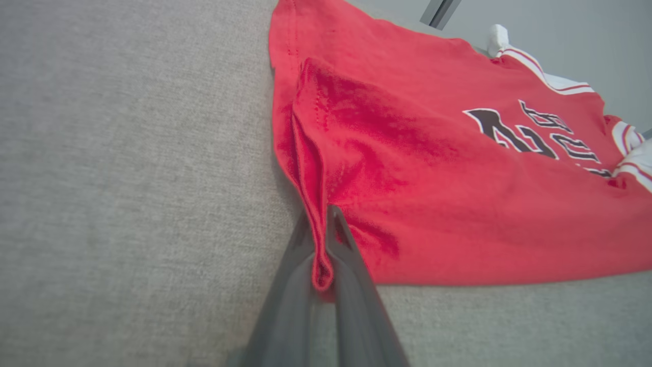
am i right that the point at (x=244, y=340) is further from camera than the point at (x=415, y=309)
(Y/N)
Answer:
N
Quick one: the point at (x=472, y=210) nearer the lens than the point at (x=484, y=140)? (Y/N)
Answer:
Y
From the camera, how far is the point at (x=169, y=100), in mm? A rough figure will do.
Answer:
110 mm
